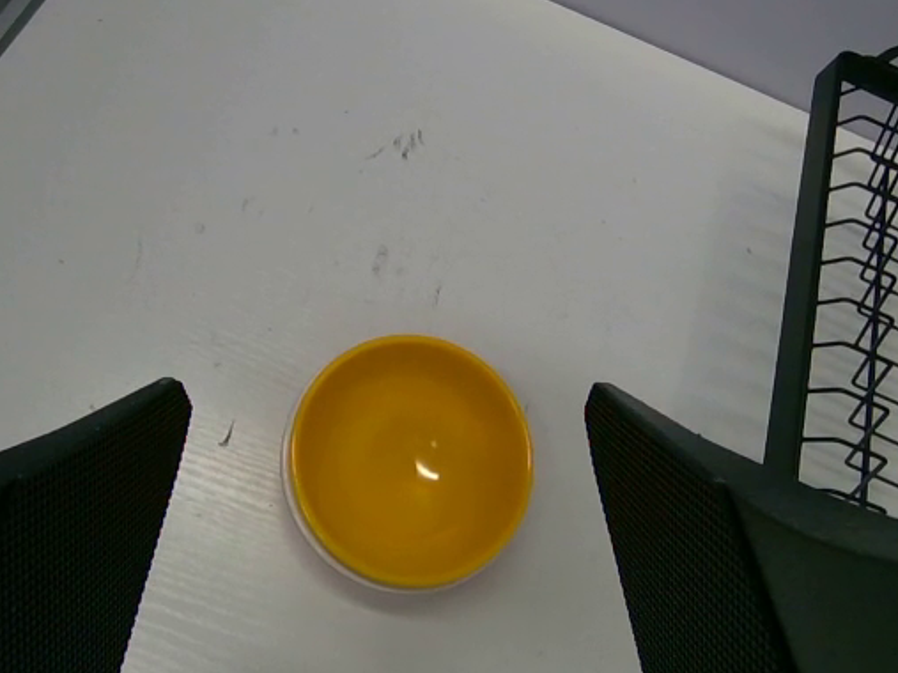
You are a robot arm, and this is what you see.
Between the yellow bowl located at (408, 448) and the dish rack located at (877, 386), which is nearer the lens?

The yellow bowl

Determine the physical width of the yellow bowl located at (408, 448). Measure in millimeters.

About 112 millimeters

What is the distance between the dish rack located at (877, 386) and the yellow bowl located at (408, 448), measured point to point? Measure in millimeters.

About 327 millimeters

